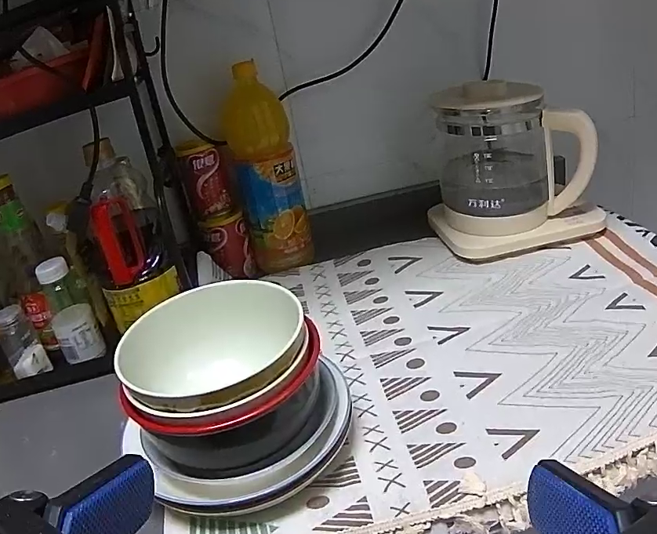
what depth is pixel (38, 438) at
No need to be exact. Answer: Around 59 cm.
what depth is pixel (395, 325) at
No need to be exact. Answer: Around 65 cm.
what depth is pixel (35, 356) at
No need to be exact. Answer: Around 66 cm.
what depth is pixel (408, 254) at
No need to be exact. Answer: Around 78 cm.
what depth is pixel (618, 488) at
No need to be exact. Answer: Around 43 cm.
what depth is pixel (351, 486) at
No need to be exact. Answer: Around 45 cm.
